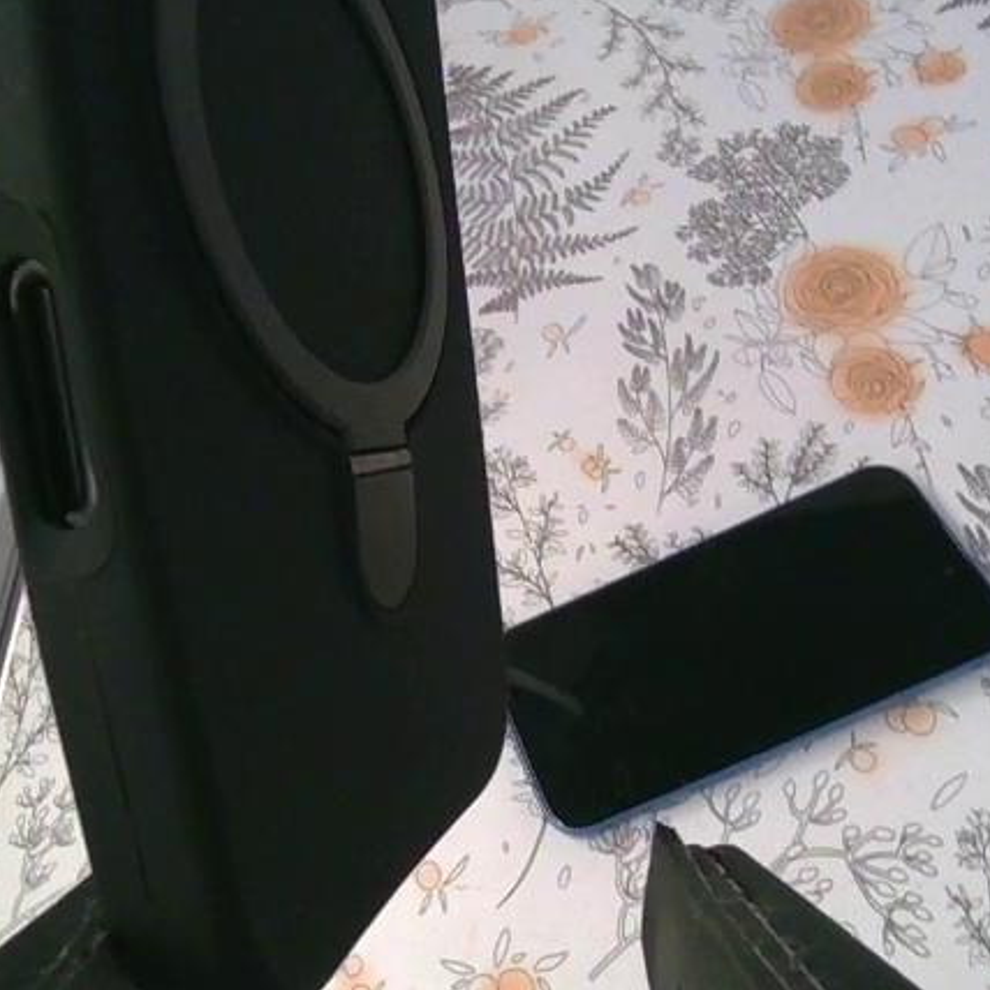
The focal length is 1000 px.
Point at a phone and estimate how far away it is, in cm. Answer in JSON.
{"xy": [819, 607], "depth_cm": 30.3}
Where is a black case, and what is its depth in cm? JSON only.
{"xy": [200, 137], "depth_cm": 8.2}
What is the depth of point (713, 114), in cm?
41.4
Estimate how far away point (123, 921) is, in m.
0.08
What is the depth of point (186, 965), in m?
0.08
